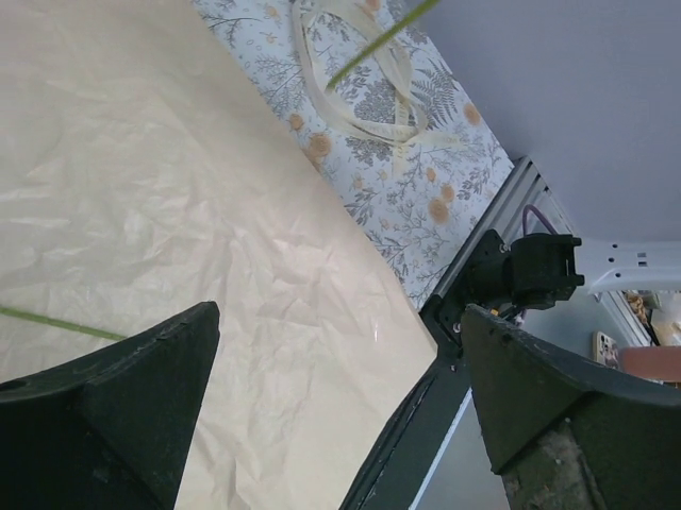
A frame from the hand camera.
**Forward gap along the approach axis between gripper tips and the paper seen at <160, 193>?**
About 21.2 centimetres.

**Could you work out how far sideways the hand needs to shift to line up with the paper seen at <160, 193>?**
16.9 centimetres to the left.

